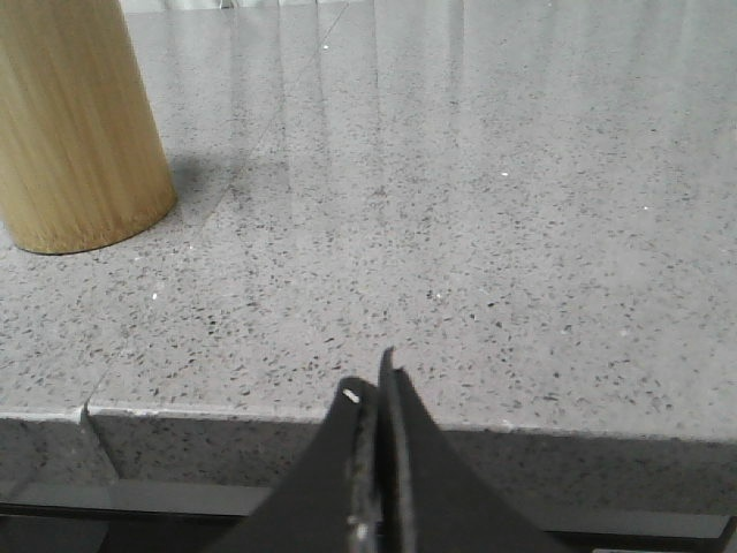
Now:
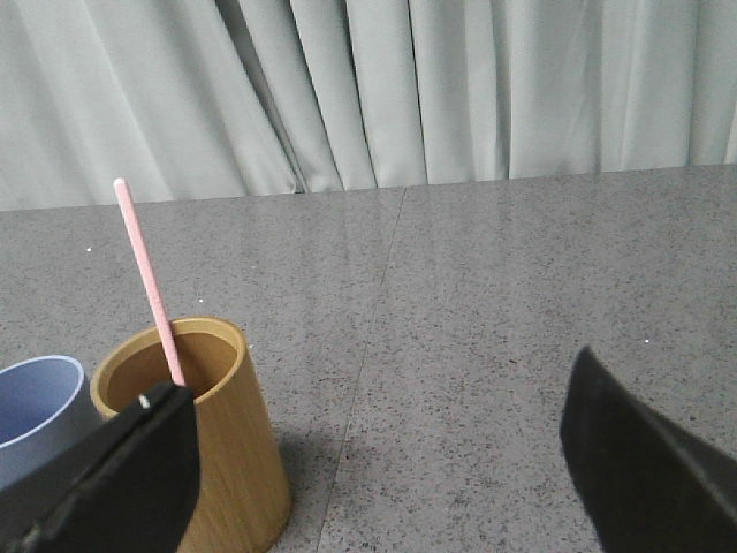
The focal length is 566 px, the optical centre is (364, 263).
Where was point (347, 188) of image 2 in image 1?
[282, 4]
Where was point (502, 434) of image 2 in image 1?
[436, 149]
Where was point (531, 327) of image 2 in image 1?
[477, 81]
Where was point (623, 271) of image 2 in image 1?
[582, 45]
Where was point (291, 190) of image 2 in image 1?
[218, 6]
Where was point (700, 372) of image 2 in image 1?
[664, 101]
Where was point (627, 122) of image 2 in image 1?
out of view
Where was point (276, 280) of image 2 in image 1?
[189, 59]
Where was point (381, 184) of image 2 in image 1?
[321, 2]
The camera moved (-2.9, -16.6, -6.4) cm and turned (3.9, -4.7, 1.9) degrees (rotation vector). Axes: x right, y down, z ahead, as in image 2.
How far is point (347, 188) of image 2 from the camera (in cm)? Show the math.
In image 1: (282, 4)
Lens distortion: small
Corrected for the turn = (282, 4) rotated by (-3.9, 4.7, -1.9) degrees = (323, 53)
Parallax in y = 53 - 188 = -135 px
Pixels from centre = 53 - 263 = -210 px
Depth = (focal length * move down - pixels from centre * move ahead) / parallax = (566 * (-16.6) - (-210) * (-6.4)) / (-135) = (-9395.6 - 1344) / (-135) = -10739.6 / (-135) = 79.6 cm
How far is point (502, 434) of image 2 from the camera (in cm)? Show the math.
In image 1: (436, 149)
Lens distortion: small
Corrected for the turn = (436, 149) rotated by (-3.9, 4.7, -1.9) degrees = (479, 184)
Parallax in y = 184 - 434 = -250 px
Pixels from centre = 184 - 263 = -79 px
Depth = (focal length * move down - pixels from centre * move ahead) / parallax = (566 * (-16.6) - (-79) * (-6.4)) / (-250) = (-9395.6 - 505.6) / (-250) = -9901.2 / (-250) = 39.6 cm
